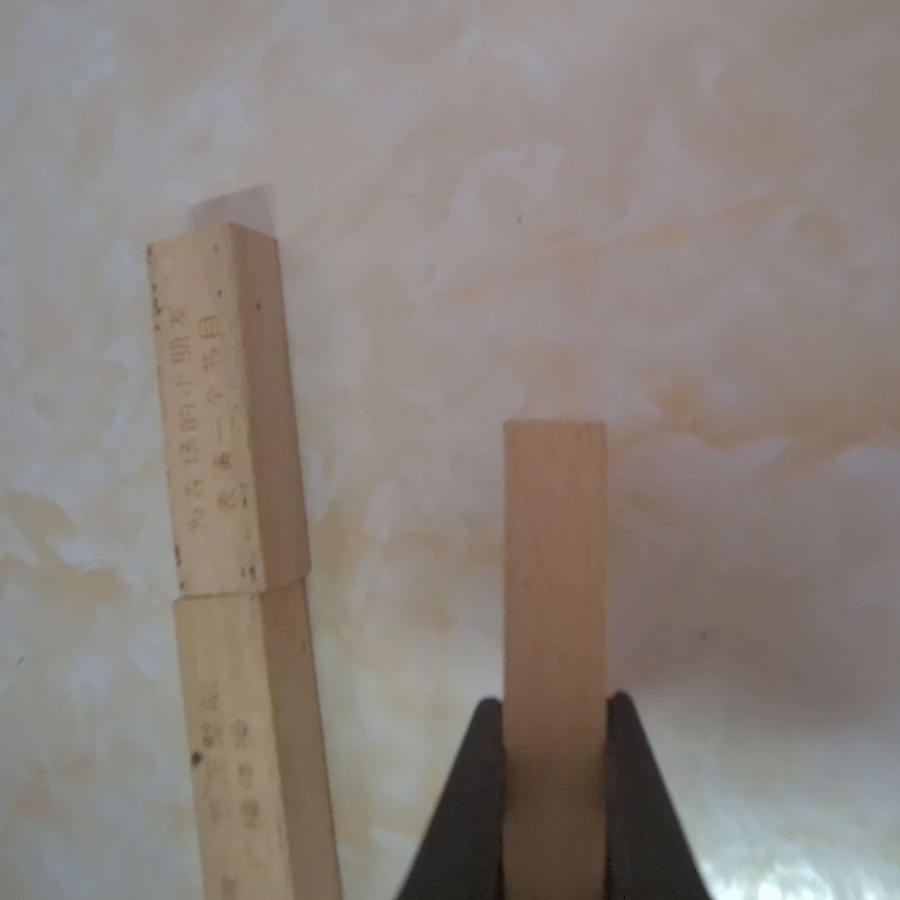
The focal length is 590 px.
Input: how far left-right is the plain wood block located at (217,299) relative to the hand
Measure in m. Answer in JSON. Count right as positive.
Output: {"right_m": -0.072}
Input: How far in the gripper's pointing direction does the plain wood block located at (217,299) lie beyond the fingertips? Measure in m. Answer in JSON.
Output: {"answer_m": 0.062}
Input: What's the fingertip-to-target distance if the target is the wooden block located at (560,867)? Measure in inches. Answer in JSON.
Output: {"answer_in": 0.9}
